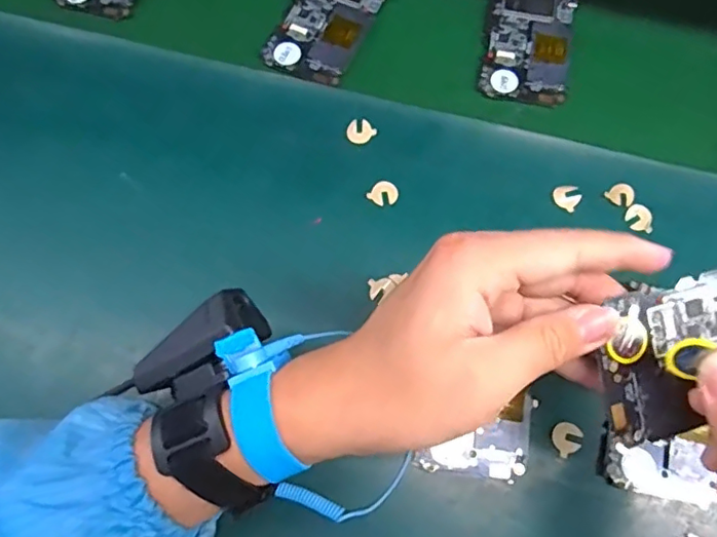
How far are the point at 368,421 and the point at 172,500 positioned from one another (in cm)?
10.4

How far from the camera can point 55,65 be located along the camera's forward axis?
1.437 feet

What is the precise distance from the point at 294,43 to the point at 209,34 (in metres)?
0.091

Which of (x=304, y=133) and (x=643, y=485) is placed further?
(x=304, y=133)

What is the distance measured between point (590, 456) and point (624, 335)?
0.131 metres

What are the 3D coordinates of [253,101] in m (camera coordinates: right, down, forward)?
(-0.074, -0.118, 0.419)

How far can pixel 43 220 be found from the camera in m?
0.412

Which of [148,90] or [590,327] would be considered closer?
[590,327]

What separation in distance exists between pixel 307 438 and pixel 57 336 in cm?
22.1

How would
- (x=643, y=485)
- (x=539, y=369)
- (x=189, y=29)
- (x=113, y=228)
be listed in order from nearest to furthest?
(x=539, y=369) → (x=643, y=485) → (x=113, y=228) → (x=189, y=29)

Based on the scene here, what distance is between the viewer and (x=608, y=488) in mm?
344

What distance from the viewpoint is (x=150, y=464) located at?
0.268 meters

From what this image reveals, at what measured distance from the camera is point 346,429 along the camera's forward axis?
9.62 inches

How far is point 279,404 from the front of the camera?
0.258 metres

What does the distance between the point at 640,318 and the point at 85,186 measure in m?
0.358

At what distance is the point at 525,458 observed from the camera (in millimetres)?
349

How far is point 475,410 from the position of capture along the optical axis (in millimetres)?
232

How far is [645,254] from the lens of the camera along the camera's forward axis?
24.5cm

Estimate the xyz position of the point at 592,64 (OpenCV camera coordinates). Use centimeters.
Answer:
(17.5, -15.3, 43.6)

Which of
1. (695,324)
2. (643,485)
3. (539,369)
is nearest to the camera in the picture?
(539,369)

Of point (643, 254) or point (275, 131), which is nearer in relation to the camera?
point (643, 254)

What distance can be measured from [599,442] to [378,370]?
18.9 centimetres

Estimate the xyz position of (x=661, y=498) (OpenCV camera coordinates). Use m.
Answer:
(0.176, 0.134, 0.339)
